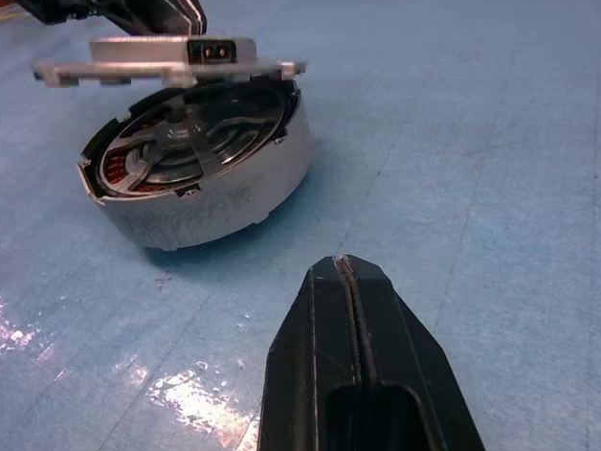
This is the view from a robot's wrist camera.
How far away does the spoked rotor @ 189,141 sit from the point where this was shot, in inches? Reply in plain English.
The range from the camera to the spoked rotor @ 189,141 is 6.1 in.

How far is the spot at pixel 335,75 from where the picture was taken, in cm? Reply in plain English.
The spot at pixel 335,75 appears at a camera distance of 23.5 cm.

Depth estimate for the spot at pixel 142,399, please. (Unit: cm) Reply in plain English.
The camera sees the spot at pixel 142,399 at a depth of 11.4 cm.

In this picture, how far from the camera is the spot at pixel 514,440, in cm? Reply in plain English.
The estimated depth of the spot at pixel 514,440 from the camera is 8.7 cm.

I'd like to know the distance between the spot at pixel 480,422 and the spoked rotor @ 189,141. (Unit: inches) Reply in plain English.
The spot at pixel 480,422 and the spoked rotor @ 189,141 sit about 5.4 in from each other.

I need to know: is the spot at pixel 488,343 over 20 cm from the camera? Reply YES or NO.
NO.

